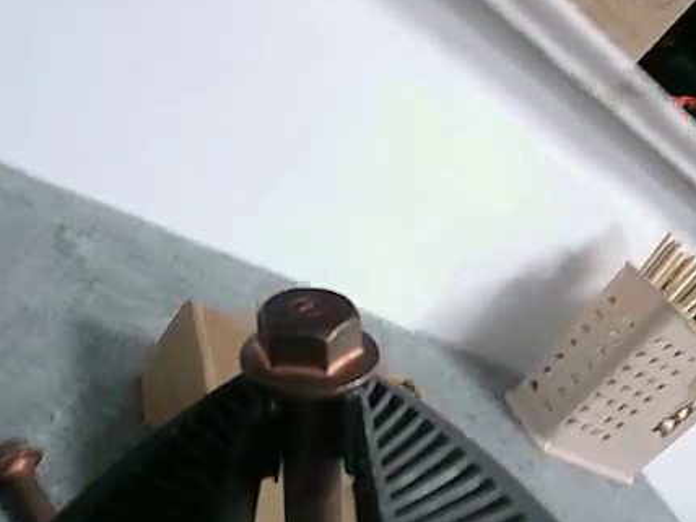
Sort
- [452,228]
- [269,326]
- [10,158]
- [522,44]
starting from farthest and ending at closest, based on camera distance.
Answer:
[452,228]
[522,44]
[10,158]
[269,326]

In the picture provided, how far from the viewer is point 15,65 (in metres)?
0.44

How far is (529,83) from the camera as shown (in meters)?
0.57

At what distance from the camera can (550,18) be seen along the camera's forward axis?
51.3 cm

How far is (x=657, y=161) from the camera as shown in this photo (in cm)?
66.2

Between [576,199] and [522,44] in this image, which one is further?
[576,199]

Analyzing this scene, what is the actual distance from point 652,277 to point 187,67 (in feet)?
1.48

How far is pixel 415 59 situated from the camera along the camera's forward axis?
0.53 metres

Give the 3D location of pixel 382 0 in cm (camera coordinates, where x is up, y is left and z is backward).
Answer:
(17.4, -2.3, -49.3)

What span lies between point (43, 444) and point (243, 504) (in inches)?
9.17

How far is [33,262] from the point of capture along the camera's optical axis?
0.40 metres

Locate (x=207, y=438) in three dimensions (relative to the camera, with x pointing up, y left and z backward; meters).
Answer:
(-0.026, 0.021, -0.107)

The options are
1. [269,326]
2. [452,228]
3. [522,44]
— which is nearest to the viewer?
[269,326]

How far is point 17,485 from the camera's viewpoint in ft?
0.87

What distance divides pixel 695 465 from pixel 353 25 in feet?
2.30

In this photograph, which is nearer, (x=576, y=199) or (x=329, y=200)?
(x=329, y=200)

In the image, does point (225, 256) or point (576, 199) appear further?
point (576, 199)

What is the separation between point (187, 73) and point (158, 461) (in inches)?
16.16

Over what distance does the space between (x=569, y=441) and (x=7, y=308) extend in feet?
1.61

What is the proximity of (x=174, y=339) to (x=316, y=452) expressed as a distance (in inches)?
9.55

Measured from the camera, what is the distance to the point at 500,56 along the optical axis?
548 mm

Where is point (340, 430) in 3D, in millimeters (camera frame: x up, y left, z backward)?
(-27, 1, -117)

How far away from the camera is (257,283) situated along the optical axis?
558 millimetres
